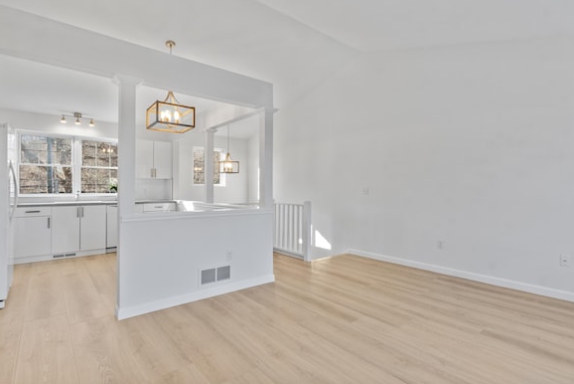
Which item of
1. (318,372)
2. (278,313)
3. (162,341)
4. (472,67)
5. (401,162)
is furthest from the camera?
(401,162)

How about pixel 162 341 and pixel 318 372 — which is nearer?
pixel 318 372

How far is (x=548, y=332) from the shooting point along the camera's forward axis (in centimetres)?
252

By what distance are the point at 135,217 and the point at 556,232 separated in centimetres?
431

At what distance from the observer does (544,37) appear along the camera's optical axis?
3254mm

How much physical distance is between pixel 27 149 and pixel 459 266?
7.16 meters

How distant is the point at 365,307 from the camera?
2998 mm

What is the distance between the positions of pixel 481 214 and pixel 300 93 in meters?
3.88

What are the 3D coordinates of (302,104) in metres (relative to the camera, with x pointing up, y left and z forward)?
(1.81, -0.31, 6.26)

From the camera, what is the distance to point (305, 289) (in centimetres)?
351

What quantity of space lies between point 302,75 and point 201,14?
93.6 inches

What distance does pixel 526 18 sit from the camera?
2.95m

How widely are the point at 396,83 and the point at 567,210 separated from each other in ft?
8.59

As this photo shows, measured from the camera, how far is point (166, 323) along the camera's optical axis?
2616mm

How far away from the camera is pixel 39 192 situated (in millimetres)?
5283

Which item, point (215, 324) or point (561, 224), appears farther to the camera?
point (561, 224)

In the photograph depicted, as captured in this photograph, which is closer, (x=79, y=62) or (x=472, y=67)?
(x=79, y=62)

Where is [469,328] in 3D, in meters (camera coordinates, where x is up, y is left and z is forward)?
(-1.14, -1.51, 2.57)

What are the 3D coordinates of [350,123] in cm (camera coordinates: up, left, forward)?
(119, -110, 531)

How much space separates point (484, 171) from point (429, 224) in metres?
0.99

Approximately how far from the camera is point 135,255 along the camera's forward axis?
9.18 feet

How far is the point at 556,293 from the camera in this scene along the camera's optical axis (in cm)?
329

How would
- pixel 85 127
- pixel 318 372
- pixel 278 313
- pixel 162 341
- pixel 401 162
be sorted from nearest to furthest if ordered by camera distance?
pixel 318 372
pixel 162 341
pixel 278 313
pixel 401 162
pixel 85 127
